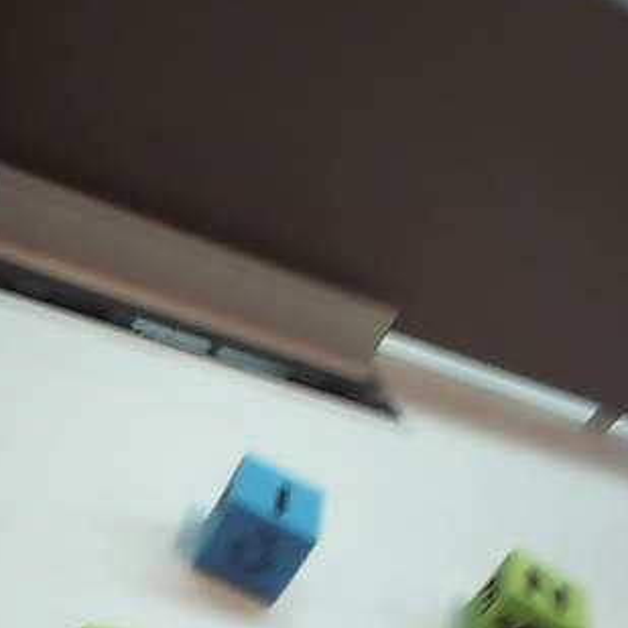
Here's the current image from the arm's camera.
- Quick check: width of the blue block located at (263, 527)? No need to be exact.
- 0.05 meters.
